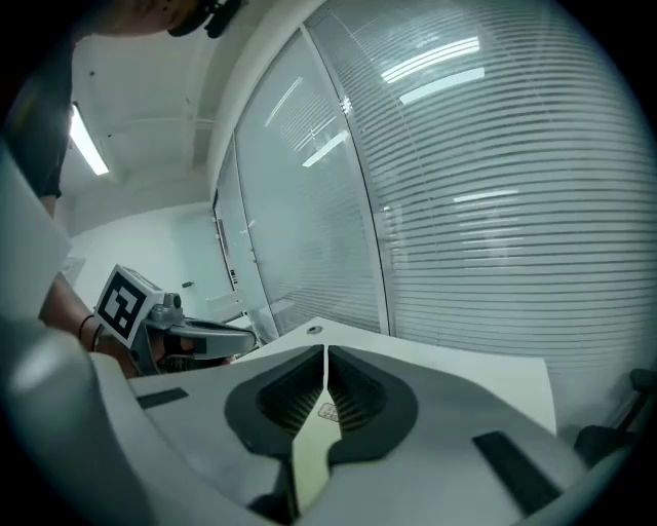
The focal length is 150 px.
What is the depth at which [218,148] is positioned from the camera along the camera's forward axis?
1.487 meters

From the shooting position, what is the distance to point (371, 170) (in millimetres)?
413

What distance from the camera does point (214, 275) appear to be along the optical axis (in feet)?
7.918

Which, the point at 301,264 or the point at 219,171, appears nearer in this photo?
the point at 301,264

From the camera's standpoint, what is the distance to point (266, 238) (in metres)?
0.976

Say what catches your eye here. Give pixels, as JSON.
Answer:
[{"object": "folder", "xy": [310, 447]}]

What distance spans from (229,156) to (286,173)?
1.215 m

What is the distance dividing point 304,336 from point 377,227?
1.532 feet

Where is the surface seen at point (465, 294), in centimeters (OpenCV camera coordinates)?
(34.6, 7.8, 31.1)

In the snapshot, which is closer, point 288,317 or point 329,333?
point 329,333

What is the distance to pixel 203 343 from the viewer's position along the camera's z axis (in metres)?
0.124

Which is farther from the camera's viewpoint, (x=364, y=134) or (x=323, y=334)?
(x=323, y=334)

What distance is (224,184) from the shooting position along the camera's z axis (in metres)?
1.526

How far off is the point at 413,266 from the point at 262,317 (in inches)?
61.50

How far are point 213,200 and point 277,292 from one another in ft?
7.948

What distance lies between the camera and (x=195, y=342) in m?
0.120

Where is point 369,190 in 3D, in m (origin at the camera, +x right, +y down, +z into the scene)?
(0.121, -0.217, 0.427)

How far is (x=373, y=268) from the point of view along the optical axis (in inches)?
18.34
